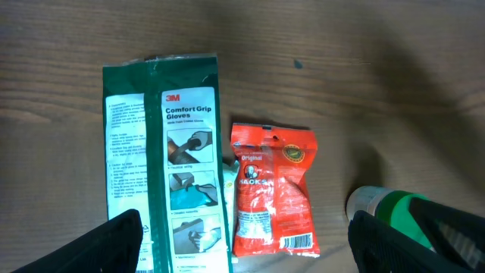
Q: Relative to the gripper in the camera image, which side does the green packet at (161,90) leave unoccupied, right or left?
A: Right.
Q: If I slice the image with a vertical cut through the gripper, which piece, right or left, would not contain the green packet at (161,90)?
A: Right.
